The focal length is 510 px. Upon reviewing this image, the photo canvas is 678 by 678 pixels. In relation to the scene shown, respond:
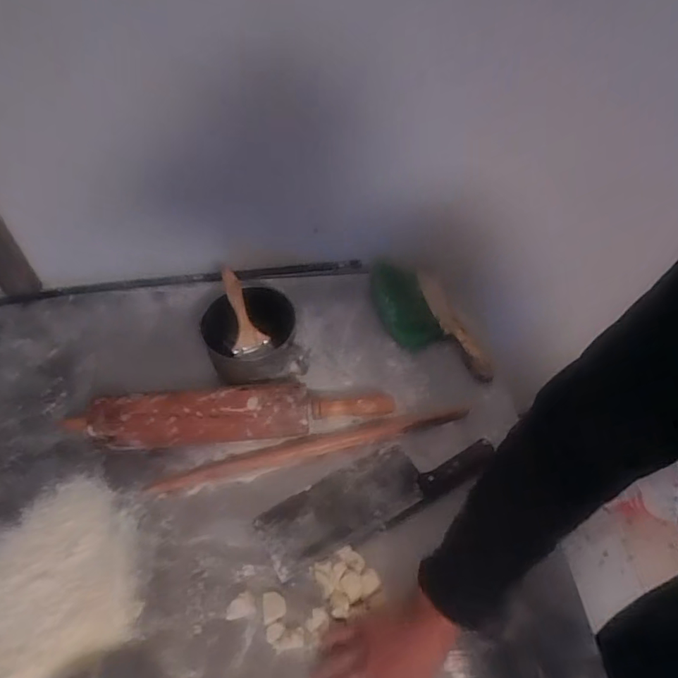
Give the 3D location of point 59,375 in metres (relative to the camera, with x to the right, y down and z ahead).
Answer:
(-0.462, 0.060, 0.841)

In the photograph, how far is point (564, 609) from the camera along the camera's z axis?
2.004 feet

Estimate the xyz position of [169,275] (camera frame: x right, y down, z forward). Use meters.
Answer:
(-0.337, -0.125, 1.011)

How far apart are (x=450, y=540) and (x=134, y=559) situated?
40.2cm

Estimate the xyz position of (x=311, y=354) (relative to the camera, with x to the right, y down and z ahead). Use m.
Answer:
(-0.046, 0.026, 0.870)

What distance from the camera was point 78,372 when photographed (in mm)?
863

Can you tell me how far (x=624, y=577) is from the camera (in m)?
1.490

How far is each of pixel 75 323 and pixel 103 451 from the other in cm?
29.8

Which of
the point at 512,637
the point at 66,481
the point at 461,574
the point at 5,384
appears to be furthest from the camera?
the point at 5,384

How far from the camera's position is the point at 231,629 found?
1.956 feet

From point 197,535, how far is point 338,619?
0.215m

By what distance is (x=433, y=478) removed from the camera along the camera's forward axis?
2.284 ft

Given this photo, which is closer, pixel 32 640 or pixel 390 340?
pixel 32 640

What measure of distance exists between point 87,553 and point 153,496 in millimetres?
101

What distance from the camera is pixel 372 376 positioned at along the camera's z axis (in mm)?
845

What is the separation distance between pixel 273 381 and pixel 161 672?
1.310 ft

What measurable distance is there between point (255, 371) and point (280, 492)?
189 millimetres

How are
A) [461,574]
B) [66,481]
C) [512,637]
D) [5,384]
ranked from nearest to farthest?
1. [461,574]
2. [512,637]
3. [66,481]
4. [5,384]

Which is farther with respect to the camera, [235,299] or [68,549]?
[235,299]

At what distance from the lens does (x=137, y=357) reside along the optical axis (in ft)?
2.935

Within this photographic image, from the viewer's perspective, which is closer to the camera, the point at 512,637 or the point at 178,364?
the point at 512,637

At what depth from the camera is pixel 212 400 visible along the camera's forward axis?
712mm

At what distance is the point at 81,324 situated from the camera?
92.3 cm
